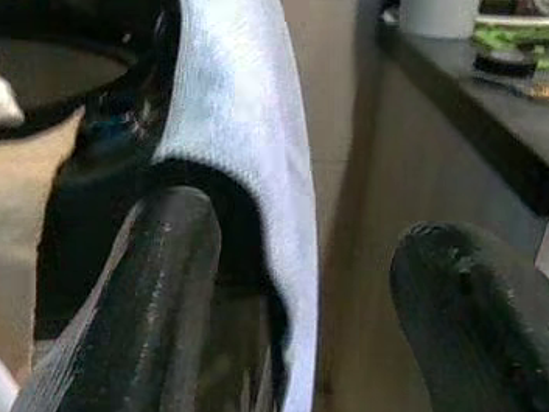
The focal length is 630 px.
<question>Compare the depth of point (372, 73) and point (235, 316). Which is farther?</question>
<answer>Point (372, 73)</answer>
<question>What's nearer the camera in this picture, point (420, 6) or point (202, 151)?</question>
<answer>Point (202, 151)</answer>
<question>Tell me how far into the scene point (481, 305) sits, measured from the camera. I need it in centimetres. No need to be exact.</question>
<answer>7 centimetres</answer>
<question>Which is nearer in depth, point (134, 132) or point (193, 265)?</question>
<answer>Point (193, 265)</answer>
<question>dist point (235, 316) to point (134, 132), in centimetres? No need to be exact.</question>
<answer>8 centimetres</answer>
